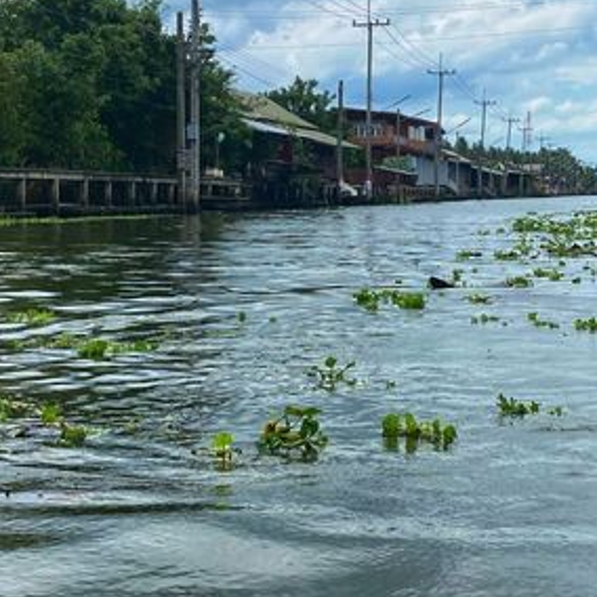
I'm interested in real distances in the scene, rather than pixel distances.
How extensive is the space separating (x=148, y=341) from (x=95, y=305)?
2746mm

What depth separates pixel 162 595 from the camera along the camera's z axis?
322cm

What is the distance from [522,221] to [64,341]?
90.1 feet

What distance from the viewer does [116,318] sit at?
10.1m

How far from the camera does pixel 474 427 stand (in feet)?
18.0

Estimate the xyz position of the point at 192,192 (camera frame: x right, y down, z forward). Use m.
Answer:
(-3.94, -3.94, 44.33)

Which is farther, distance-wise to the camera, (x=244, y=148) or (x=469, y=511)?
(x=244, y=148)

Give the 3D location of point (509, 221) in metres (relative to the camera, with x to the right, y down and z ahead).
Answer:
(7.20, -2.62, 41.12)

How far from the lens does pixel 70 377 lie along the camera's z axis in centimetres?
693

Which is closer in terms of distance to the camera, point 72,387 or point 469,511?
point 469,511

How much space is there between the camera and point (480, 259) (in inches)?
741

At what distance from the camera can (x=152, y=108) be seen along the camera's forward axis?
48440 millimetres

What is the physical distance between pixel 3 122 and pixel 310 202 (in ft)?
90.9

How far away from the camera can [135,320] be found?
993 centimetres

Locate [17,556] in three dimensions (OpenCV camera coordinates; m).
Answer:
(-0.84, 0.77, 3.56)

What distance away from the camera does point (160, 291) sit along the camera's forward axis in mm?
12695

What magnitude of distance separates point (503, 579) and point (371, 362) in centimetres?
416

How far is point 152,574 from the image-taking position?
3.39 metres

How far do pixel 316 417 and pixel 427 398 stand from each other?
92 centimetres

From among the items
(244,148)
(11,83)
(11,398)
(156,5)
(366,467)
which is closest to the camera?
(366,467)

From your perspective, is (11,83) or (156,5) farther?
(156,5)

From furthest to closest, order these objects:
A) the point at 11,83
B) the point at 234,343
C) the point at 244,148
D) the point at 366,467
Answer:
the point at 244,148 > the point at 11,83 > the point at 234,343 > the point at 366,467

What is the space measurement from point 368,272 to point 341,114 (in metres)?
63.4
